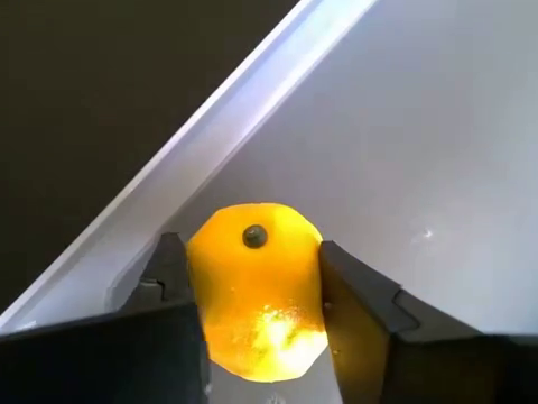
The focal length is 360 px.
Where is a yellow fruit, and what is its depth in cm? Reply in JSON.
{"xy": [253, 248], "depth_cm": 9.6}
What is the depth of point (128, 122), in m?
0.15
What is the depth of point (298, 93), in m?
0.15
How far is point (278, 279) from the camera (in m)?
0.09
